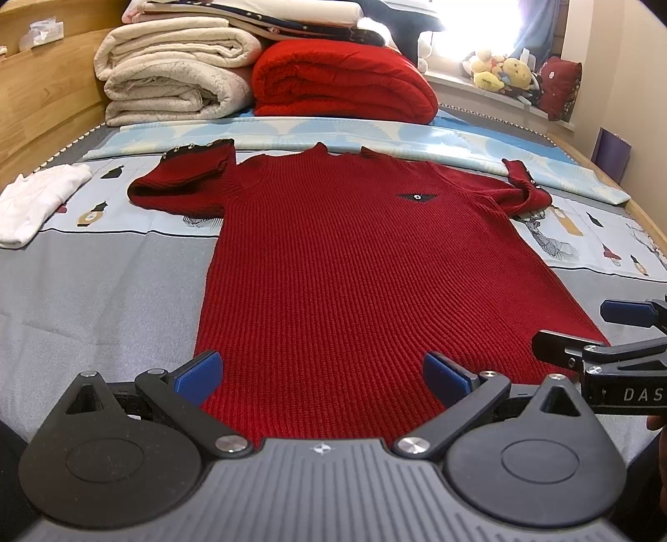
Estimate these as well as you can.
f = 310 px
1. Is it more than 0.22 m from the camera to the bed seen at (104, 283)?
Yes.
2. Point (254, 19) nearer to the lens than point (390, 435)?
No.
3. Tell me the distance from the viewpoint to point (229, 199). Answer in meters.
0.457 m.
